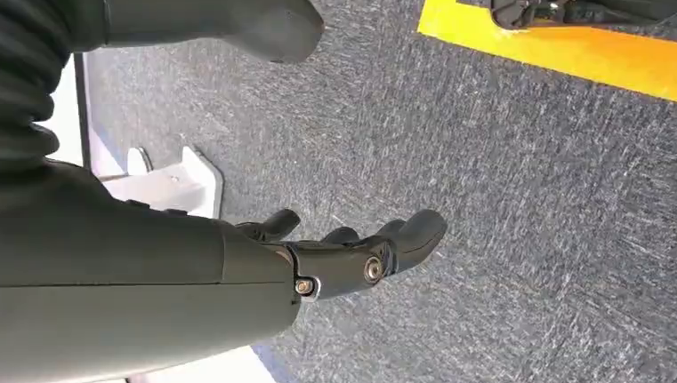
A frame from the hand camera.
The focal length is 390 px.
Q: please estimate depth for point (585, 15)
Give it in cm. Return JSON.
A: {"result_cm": 49.5}
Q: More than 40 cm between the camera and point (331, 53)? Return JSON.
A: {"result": true}
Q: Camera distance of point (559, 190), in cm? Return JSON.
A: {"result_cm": 57.2}
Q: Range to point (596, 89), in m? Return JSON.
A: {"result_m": 0.516}
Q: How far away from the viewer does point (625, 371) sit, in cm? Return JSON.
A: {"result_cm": 55.6}
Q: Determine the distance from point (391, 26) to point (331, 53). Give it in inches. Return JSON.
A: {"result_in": 7.0}
